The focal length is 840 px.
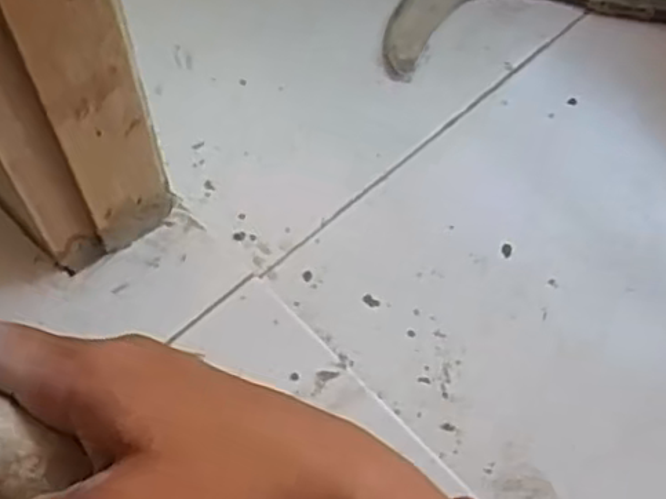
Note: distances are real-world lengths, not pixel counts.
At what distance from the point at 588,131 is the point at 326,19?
26.8cm

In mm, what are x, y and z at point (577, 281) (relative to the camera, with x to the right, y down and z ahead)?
(200, 27, 689)

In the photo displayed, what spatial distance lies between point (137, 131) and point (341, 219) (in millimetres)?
204

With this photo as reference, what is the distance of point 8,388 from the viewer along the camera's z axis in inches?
9.22

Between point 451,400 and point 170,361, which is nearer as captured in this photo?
point 170,361

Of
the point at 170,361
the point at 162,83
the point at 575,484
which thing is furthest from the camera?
the point at 162,83

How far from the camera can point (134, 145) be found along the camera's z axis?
58.0cm

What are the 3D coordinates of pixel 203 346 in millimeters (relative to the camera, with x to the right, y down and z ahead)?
(-98, 74, 633)

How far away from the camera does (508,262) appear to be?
69.6 centimetres

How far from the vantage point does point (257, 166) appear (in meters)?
0.733

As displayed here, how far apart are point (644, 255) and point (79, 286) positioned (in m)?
0.459

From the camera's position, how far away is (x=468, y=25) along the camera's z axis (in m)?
0.809

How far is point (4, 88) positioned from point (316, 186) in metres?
0.305

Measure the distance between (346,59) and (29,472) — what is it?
2.023 ft

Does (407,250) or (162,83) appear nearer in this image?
(407,250)

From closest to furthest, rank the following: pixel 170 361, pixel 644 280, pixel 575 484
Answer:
1. pixel 170 361
2. pixel 575 484
3. pixel 644 280

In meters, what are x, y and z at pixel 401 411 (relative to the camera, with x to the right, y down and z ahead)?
(0.052, 0.122, 0.627)

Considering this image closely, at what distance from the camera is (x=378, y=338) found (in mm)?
660

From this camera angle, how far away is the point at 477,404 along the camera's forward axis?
0.640m

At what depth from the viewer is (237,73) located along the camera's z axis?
780 millimetres

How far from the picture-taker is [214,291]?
657mm

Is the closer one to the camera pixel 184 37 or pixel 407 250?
pixel 407 250

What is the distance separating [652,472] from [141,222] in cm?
43.2
